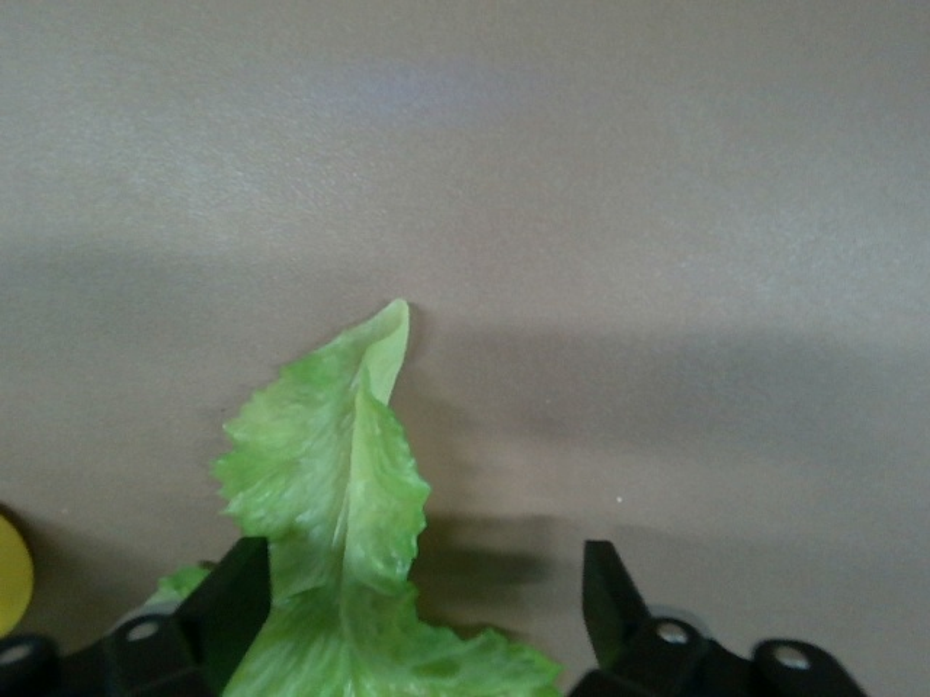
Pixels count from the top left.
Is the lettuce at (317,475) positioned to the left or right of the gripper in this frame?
left
